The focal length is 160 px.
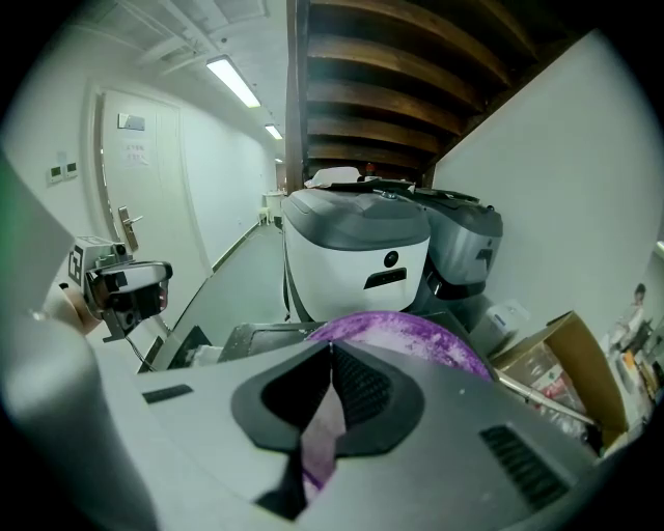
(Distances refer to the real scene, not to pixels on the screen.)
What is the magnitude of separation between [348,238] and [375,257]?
97 millimetres

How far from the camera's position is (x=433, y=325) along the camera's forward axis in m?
0.127

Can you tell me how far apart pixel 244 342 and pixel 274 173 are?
481.9cm

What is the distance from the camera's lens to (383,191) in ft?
1.339

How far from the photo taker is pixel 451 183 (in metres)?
1.091

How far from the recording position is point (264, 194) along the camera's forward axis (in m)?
3.776

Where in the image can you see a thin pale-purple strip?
[323, 435]

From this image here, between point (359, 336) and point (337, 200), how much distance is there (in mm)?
354

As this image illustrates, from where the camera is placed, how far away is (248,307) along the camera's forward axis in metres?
1.423

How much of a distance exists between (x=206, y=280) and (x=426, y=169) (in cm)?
290.8

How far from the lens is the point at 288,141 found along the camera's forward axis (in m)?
1.126

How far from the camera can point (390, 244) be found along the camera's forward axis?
411 millimetres

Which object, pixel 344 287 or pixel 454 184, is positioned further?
pixel 454 184

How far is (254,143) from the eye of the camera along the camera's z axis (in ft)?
9.447

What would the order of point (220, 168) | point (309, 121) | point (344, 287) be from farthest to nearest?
point (220, 168)
point (309, 121)
point (344, 287)

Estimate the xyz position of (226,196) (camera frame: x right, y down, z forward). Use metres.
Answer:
(-1.735, -1.099, 2.203)

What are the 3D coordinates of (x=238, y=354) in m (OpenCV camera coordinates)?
(-0.172, 0.169, 0.240)

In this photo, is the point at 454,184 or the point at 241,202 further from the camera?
the point at 241,202
